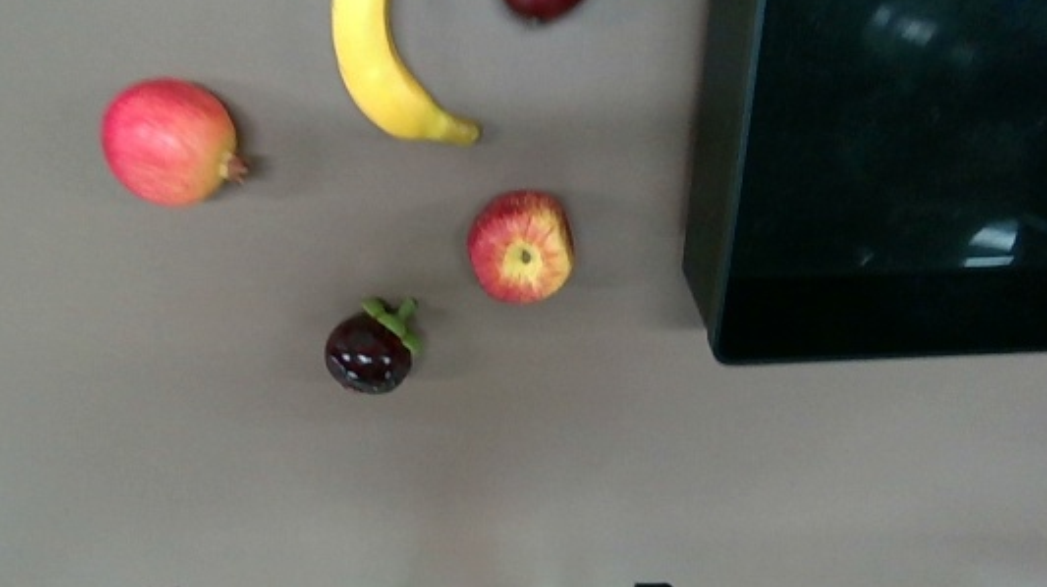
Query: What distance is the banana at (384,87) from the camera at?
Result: 45.9 centimetres
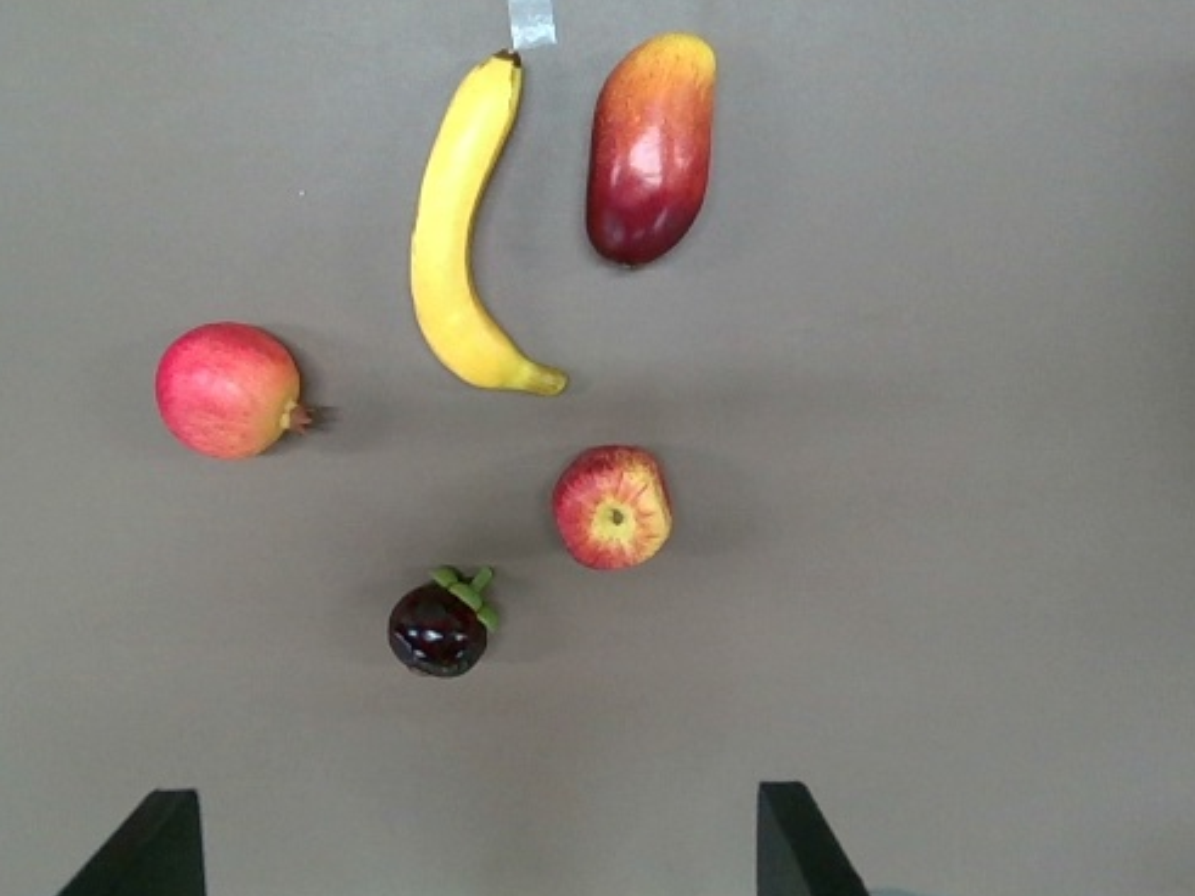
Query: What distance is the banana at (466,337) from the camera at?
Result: 53.2 centimetres
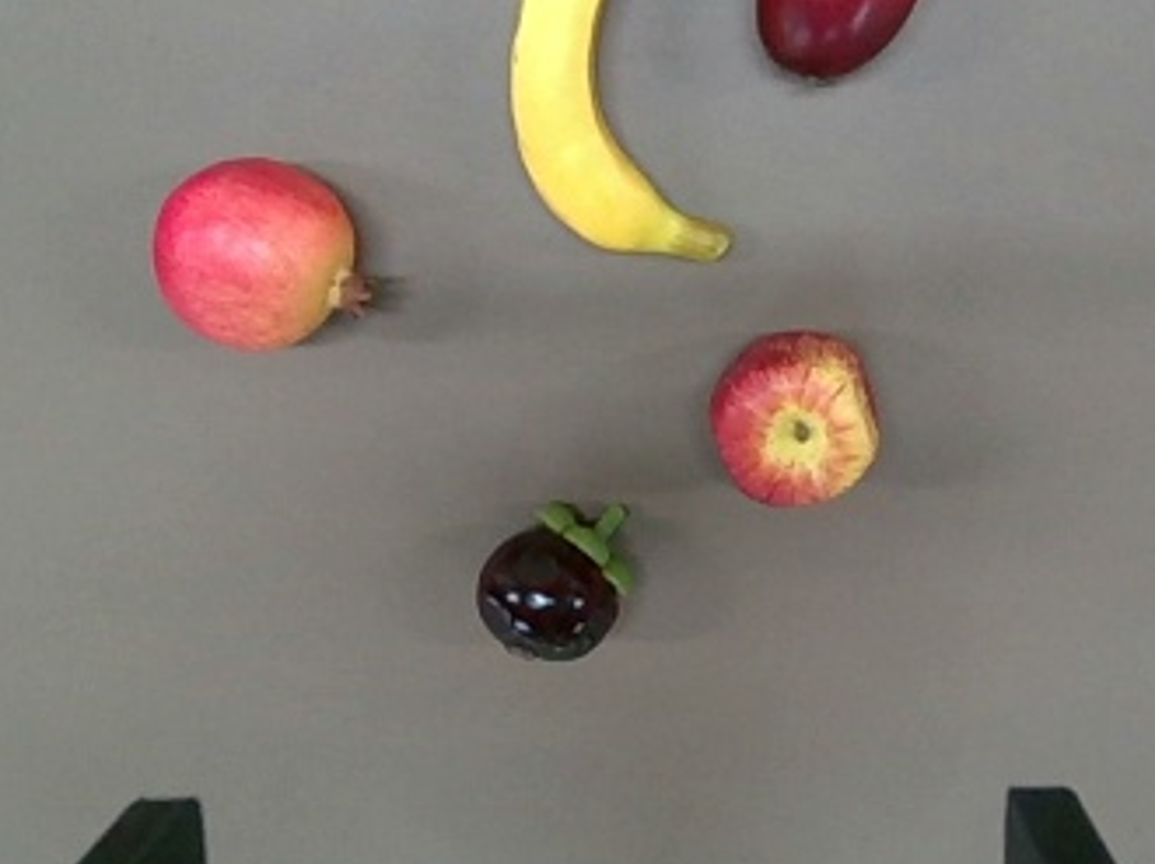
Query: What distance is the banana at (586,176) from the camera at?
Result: 54.5 centimetres
